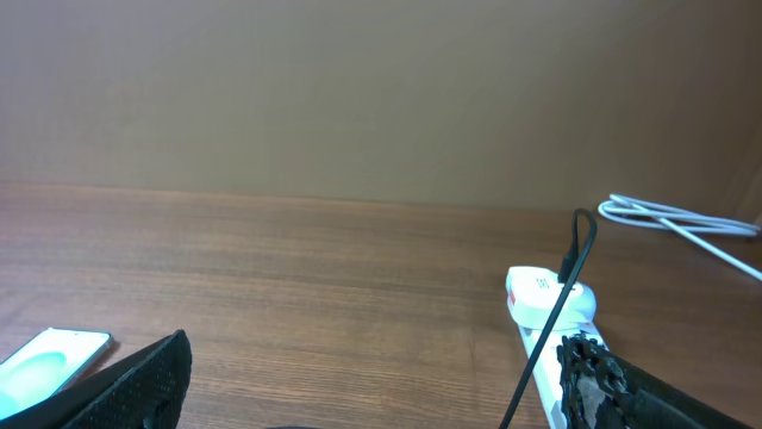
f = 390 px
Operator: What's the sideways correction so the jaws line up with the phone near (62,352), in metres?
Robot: Left: 0.267 m.
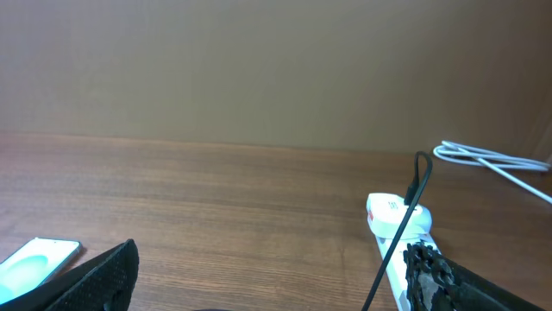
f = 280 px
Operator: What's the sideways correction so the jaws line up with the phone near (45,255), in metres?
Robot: Left: 0.267 m.
